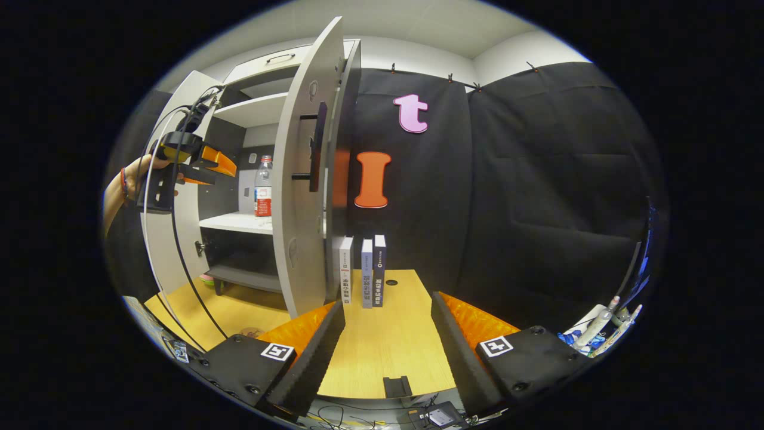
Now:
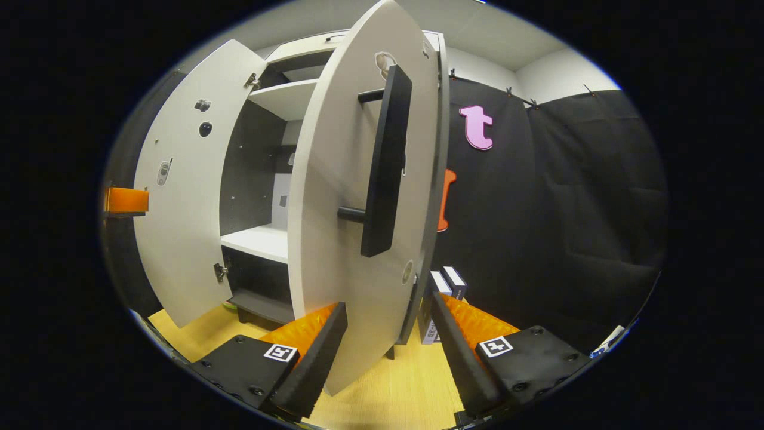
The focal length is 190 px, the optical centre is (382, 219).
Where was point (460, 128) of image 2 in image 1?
[394, 116]
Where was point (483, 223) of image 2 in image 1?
[421, 198]
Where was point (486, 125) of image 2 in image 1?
[420, 111]
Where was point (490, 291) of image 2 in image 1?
[441, 263]
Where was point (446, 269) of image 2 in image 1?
[377, 236]
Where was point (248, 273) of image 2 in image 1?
[223, 251]
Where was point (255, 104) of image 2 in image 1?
[219, 119]
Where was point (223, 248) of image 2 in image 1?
[201, 229]
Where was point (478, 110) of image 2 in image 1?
[413, 98]
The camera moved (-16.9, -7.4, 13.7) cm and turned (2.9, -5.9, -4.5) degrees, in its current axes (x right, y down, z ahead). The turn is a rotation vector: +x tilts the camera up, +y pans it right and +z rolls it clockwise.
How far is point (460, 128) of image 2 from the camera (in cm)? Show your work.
In image 1: (394, 116)
Lens distortion: too large to triangulate
Depth by eye ≈ 75.0 cm
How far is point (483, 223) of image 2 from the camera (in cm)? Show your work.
In image 1: (421, 198)
Lens distortion: too large to triangulate
Depth by eye ≈ 80.9 cm
